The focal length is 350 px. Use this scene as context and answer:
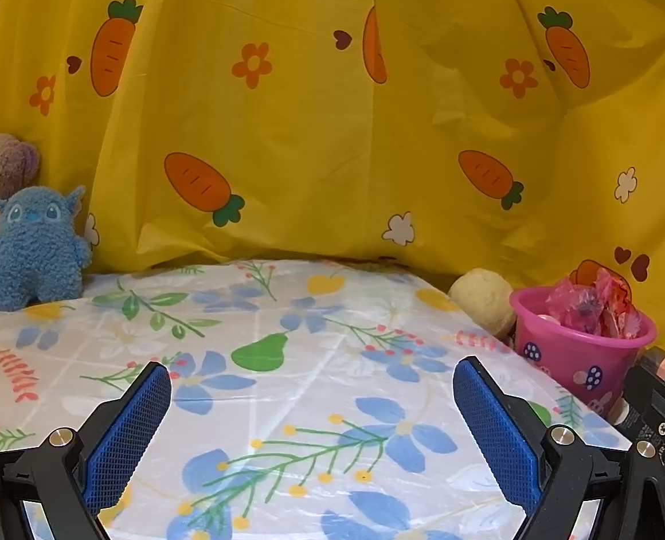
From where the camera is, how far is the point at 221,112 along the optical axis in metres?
0.532

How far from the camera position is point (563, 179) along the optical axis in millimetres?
622

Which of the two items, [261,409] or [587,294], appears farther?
[587,294]

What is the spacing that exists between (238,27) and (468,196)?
54.9cm

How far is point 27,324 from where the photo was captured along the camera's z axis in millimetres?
326

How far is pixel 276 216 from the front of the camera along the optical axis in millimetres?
586

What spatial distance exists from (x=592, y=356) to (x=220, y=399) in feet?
1.352

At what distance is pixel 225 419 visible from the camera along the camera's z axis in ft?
0.905

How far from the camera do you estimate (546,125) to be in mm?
601

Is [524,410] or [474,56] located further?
[474,56]

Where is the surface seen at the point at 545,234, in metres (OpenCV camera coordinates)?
(0.478, -0.077, 0.675)

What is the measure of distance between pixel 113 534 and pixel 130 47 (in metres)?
0.575

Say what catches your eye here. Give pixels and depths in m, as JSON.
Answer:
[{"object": "cream ball", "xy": [484, 298], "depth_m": 0.574}, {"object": "pink bucket", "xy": [582, 350], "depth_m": 0.325}, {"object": "floral tablecloth", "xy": [259, 419], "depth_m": 0.283}, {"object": "blue plush", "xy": [36, 253], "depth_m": 0.370}, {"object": "yellow carrot-print curtain", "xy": [317, 104], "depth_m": 0.487}]

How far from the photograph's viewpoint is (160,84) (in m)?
0.447

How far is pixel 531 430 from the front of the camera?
0.071m

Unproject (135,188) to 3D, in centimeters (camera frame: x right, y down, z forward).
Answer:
(-29.1, -12.2, 44.8)

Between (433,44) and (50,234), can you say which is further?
(433,44)

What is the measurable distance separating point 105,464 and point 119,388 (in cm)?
28.1
